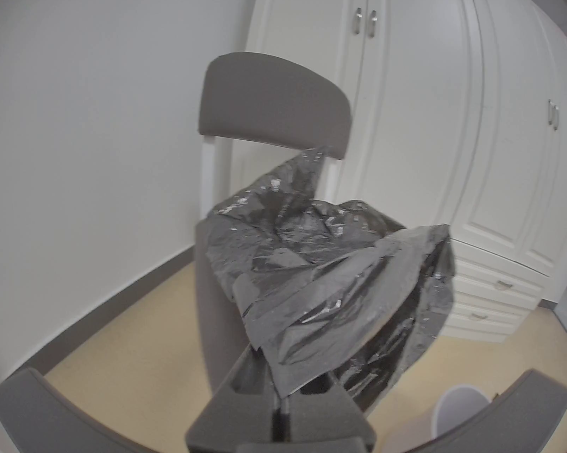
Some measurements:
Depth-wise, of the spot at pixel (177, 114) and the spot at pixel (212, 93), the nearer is the spot at pixel (212, 93).
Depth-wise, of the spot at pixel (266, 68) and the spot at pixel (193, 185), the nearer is the spot at pixel (266, 68).
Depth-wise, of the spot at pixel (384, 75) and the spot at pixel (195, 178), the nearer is the spot at pixel (384, 75).
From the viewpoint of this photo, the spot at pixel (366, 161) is 507 millimetres away.
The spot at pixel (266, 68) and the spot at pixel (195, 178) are 600 millimetres apart.
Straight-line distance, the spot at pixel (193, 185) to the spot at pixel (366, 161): 715 millimetres.
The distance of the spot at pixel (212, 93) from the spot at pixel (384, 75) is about 482 millimetres.
